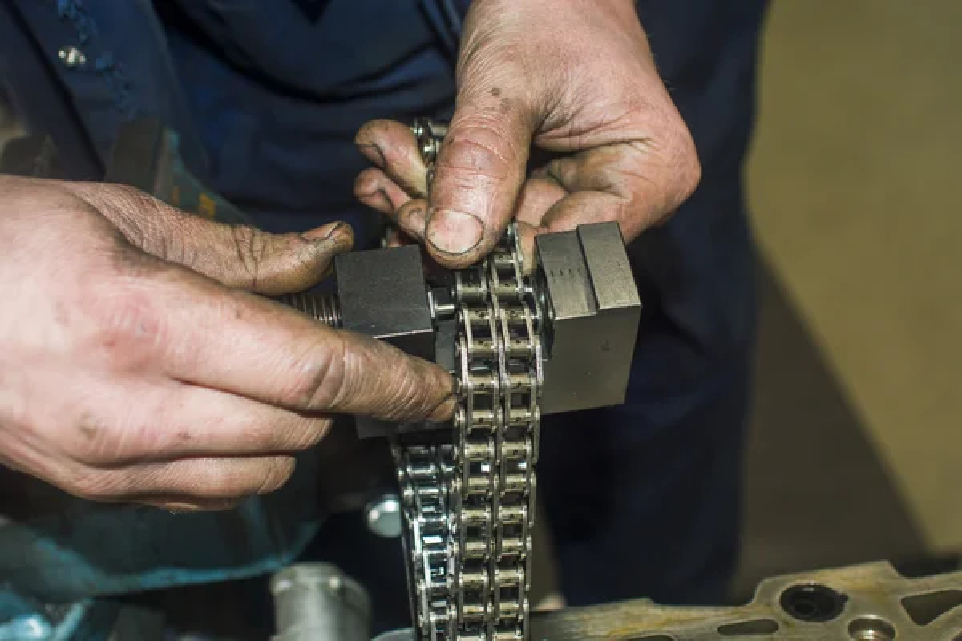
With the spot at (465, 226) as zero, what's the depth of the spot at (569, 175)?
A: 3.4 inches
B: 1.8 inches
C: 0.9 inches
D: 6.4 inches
A: 3.4 inches

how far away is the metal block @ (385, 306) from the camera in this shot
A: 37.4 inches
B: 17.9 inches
B: 17.9 inches

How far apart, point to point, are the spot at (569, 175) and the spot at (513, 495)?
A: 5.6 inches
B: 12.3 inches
A: 5.6 inches

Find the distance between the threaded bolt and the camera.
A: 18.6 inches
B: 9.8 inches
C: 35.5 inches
A: 18.6 inches

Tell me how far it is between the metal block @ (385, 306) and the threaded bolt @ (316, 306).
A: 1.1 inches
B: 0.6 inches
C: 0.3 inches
A: 1.1 inches

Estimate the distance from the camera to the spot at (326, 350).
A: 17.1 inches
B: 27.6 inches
A: 17.1 inches

